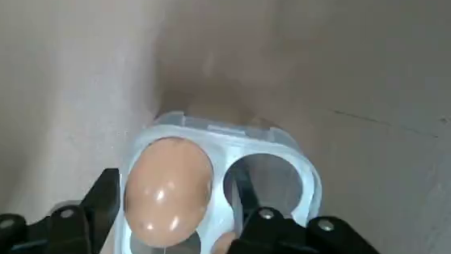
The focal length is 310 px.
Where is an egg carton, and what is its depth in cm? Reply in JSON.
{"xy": [225, 141], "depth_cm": 15.7}
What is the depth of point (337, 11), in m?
0.17
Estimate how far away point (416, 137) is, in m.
0.18
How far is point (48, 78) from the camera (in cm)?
19.7
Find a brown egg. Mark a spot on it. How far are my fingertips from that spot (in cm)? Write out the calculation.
Where the fingertips would meet: at (177, 183), depth ~ 15.6 cm
Brown egg: at (170, 179), depth ~ 13.9 cm
Forward = object depth - fingertip depth = 13.9 - 15.6 = -1.7 cm
Right of the fingertips ~ -0.2 cm
Down from the fingertips ~ -0.7 cm
Total distance = sqrt(forward**2 + right**2 + down**2) = sqrt((-1.7)**2 + (-0.2)**2 + (-0.7)**2) = 1.8 cm
